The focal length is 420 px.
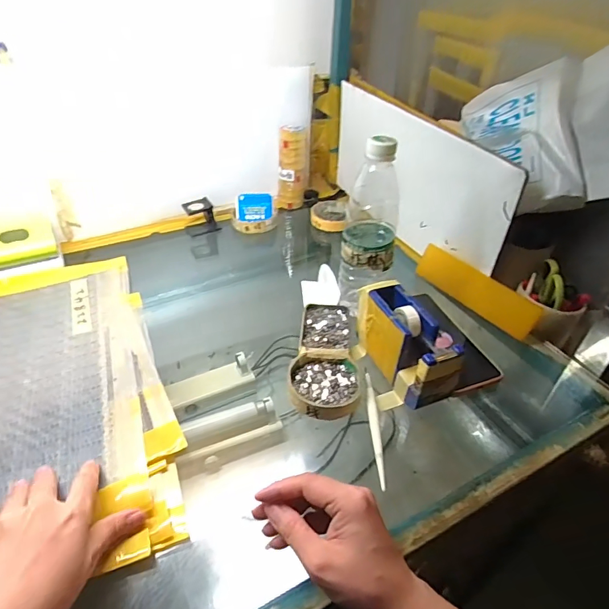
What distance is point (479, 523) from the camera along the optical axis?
3.414 feet

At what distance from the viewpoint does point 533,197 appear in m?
0.530

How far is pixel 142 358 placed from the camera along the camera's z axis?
488 millimetres

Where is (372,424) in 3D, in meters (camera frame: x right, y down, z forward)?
(0.070, 0.122, 0.428)

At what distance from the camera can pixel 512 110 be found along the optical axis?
0.567 m

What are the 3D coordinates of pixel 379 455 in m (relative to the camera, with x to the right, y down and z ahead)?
(0.072, 0.145, 0.401)

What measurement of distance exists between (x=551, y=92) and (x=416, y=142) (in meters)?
0.181

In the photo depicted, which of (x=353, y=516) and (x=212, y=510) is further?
(x=212, y=510)

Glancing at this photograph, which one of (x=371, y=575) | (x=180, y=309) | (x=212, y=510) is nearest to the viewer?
(x=371, y=575)

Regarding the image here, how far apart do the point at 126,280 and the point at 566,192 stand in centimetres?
58.4

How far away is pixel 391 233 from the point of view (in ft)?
1.727

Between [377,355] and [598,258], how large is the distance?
0.335 metres

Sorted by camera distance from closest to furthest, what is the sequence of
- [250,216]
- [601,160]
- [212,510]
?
1. [601,160]
2. [212,510]
3. [250,216]

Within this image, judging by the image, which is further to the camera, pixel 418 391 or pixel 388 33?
pixel 388 33

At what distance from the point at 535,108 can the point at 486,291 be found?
24.1cm

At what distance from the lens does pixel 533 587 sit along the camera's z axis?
3.181ft

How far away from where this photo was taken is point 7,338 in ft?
1.688

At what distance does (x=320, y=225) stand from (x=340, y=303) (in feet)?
0.766

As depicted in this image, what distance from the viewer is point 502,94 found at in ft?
1.922

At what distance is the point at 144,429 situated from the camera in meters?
0.413

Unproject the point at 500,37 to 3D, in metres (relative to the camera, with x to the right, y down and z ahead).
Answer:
(0.301, -0.410, 0.643)

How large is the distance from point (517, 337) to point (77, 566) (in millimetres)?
534
